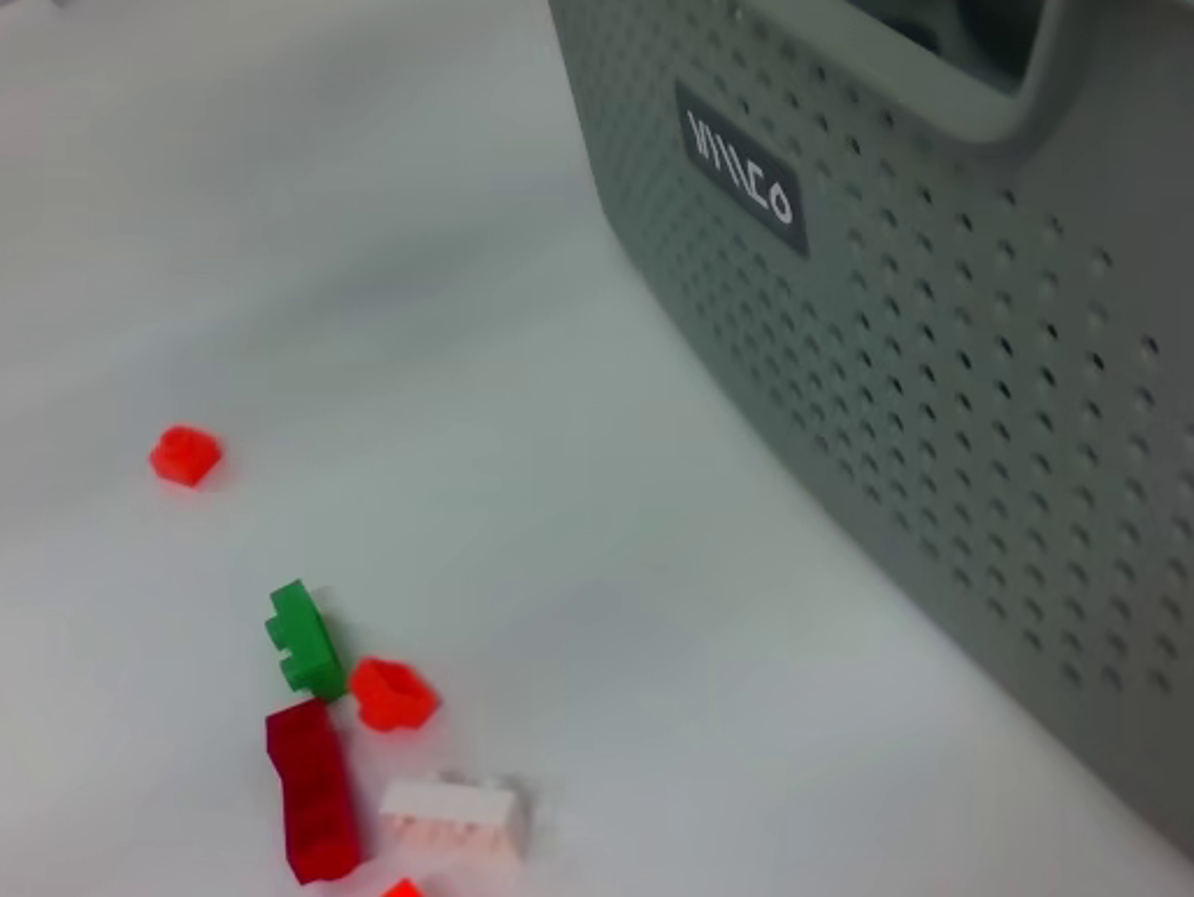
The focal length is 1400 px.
If the column index for the small red block near (189, 451) were accidentally copied from the separate tiny red block near (393, 695), would it be too small or too large, with columns numbered left to right? too large
To move the view from the small red block near (189, 451) over to the separate tiny red block near (393, 695), should the camera pan left or right? right
If the camera rolled a full turn around its lens axis, which side of the image would the small green block near (296, 626) be on, left or right? left
